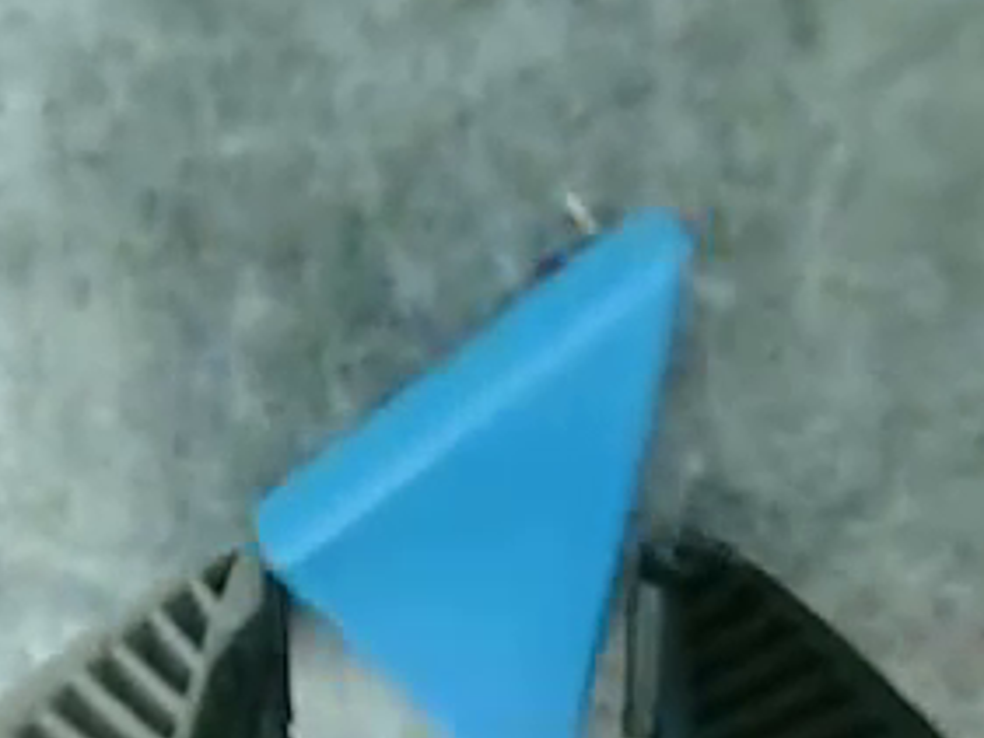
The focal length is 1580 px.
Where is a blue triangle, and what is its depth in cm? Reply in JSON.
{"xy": [449, 533], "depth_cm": 10.9}
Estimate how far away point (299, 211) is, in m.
0.106
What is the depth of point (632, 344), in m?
0.102
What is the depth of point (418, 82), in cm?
10.2
